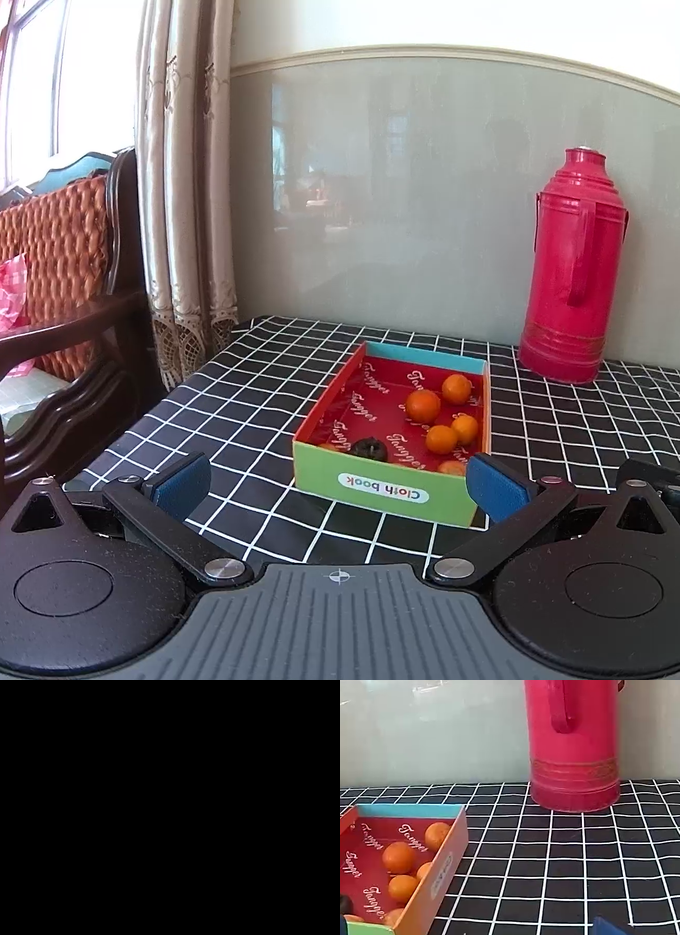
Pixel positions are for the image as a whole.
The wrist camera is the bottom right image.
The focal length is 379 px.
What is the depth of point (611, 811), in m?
0.54
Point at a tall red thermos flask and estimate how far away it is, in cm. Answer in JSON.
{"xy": [574, 695], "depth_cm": 47.4}
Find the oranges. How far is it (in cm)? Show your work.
Pixel: (399, 858)
Opposite edges: (387, 870), (411, 847)
Size in pixels = sqrt((411 - 387)^2 + (870 - 847)^2) = 33 px
Real size ≈ 4.1 cm
Distance from the camera = focal length * real size / size in pixels = 379 * 4.1 / 33 = 47.1 cm
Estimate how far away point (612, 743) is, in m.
0.53
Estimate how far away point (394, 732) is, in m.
0.72
